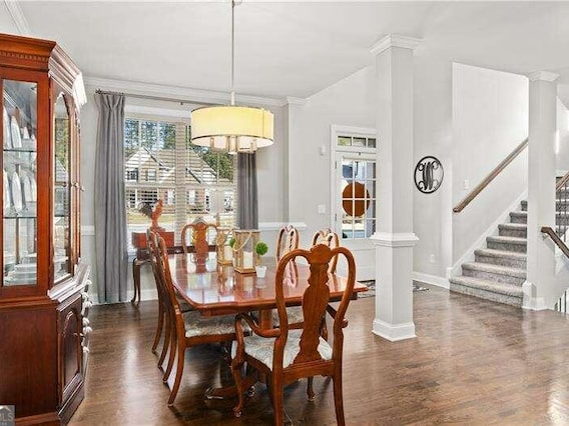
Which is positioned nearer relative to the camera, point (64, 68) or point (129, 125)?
point (64, 68)

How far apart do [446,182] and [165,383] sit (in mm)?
4830

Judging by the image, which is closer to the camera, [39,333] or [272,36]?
[39,333]

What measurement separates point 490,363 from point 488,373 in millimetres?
212

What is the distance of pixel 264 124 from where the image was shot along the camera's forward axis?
114 inches

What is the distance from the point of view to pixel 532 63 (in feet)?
14.2

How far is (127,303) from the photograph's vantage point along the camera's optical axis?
15.3 feet

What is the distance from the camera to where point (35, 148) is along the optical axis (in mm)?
2092

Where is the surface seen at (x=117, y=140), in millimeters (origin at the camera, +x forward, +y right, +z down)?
(4583, -2012, -875)

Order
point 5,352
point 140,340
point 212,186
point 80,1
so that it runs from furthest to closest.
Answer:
point 212,186 > point 140,340 > point 80,1 > point 5,352

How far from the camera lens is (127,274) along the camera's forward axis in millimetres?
4784

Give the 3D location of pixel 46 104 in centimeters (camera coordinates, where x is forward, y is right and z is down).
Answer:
(209, -131, -60)

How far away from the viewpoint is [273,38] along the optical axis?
138 inches

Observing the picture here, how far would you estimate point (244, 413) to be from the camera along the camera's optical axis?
226cm

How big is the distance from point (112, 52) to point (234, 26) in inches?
54.1

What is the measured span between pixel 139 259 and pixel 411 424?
350 cm

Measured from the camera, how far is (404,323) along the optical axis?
357 centimetres

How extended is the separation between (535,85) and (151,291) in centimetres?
533

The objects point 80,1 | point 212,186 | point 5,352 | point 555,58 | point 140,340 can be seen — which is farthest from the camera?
point 212,186

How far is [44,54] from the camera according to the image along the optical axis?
2052mm

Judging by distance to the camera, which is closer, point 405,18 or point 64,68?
point 64,68

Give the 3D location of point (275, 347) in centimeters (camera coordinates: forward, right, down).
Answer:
(196, -4, 68)

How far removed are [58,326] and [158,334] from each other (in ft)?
3.90
